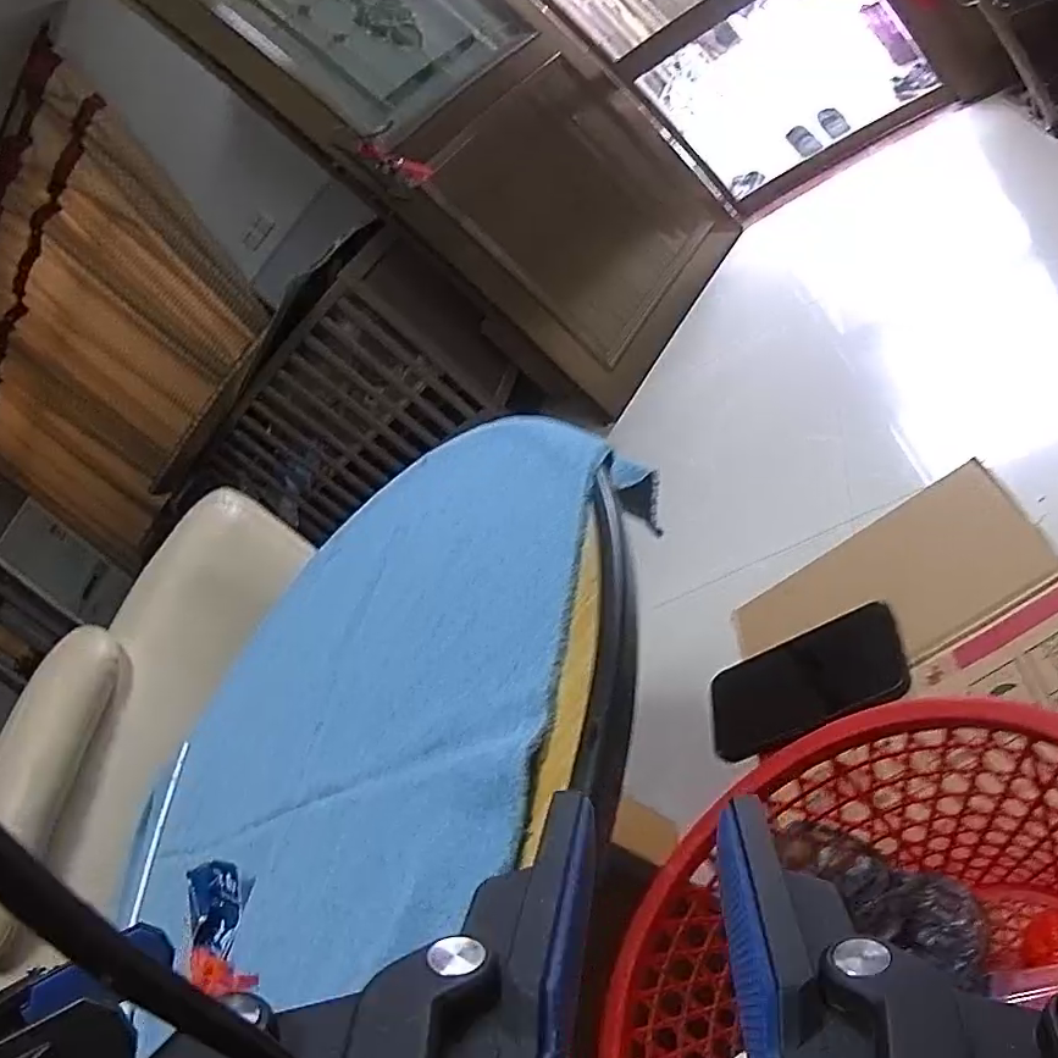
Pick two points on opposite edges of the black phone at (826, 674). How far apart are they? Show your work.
Physical size ≈ 14.4 cm
Edge pixels: (712, 723), (902, 643)
Size in pixels = √((902 - 712)² + (723 - 643)²) = 206 px
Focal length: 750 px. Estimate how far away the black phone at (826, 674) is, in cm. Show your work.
Depth = focal length × physical size / size in pixels = 750 × 14.4 / 206 = 52.4 cm
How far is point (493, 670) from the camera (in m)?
0.422
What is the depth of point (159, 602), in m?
0.998
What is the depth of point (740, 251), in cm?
230.6
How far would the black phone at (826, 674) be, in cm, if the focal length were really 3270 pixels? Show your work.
Depth = focal length × physical size / size in pixels = 3270 × 14.4 / 206 = 228.6 cm
